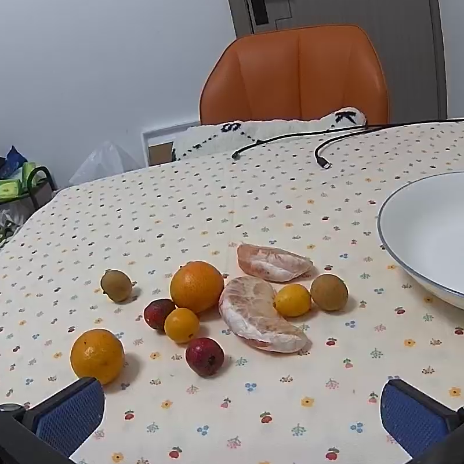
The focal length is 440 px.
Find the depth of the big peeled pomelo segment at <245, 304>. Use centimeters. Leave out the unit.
30.9
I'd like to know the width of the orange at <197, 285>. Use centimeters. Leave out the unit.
3.9
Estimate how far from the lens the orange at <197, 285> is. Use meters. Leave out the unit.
0.320
